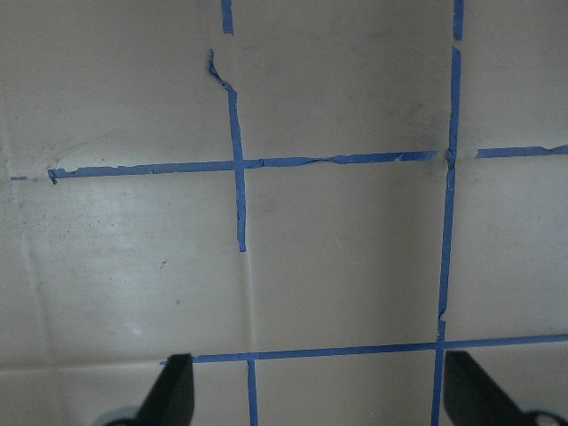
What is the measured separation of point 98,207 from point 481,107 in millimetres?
437

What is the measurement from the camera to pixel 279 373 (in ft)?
1.693

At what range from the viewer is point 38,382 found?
1.664ft

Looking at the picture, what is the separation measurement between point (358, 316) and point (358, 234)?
10.4 cm

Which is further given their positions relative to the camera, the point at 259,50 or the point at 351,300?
the point at 351,300

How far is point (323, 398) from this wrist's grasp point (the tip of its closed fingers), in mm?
411

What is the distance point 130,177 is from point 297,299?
0.777 feet

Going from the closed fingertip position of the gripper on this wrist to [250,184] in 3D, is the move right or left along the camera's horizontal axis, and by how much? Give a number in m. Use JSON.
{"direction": "left", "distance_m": 0.054}

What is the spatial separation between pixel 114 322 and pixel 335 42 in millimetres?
407

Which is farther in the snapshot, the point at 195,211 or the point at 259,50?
the point at 195,211

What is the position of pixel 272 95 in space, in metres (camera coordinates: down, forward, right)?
(-0.122, 0.436, -0.018)

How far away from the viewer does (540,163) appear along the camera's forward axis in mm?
464

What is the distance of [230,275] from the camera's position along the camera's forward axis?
0.482 m

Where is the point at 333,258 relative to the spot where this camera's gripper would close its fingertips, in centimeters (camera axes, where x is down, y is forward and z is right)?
(-0.3, 32.2, 4.1)

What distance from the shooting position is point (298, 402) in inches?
20.76

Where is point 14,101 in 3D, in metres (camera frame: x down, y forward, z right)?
(-0.114, 0.427, -0.288)

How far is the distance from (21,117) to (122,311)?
24.2cm

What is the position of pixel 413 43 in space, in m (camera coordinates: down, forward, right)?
(-0.174, 0.429, 0.129)

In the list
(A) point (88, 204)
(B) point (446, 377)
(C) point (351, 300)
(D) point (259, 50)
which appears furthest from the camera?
(C) point (351, 300)

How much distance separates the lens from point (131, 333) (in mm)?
496

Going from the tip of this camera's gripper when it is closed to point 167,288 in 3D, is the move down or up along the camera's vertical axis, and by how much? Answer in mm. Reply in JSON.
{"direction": "down", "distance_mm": 33}

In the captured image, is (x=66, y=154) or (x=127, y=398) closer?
(x=66, y=154)

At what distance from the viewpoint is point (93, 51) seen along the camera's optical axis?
1.375 feet

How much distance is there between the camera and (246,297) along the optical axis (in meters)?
0.490

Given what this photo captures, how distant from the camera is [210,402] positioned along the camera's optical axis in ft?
1.715

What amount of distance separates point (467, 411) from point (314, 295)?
1.208 ft

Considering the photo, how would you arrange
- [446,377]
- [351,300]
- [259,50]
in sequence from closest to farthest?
[446,377]
[259,50]
[351,300]
